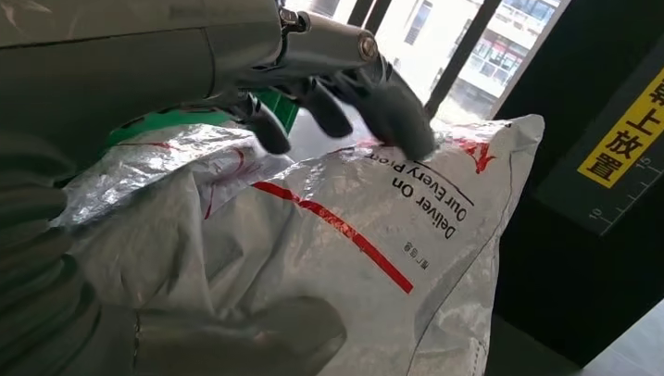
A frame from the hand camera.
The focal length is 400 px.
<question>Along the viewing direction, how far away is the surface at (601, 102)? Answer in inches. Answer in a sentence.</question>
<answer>Looking through the camera, the surface at (601, 102) is about 9.2 inches away.</answer>
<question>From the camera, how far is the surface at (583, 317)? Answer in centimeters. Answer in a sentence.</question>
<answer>The distance from the camera to the surface at (583, 317) is 28.9 centimeters.</answer>
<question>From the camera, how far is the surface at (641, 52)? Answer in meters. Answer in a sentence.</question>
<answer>The depth of the surface at (641, 52) is 0.217 meters.</answer>
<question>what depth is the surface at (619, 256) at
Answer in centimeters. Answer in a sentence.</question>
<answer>The surface at (619, 256) has a depth from the camera of 26.1 centimeters.</answer>
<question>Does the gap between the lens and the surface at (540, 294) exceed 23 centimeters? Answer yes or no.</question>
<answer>Yes.</answer>
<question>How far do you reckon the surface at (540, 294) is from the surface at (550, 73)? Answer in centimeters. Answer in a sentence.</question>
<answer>The actual distance between the surface at (540, 294) and the surface at (550, 73) is close to 16.0 centimeters.</answer>
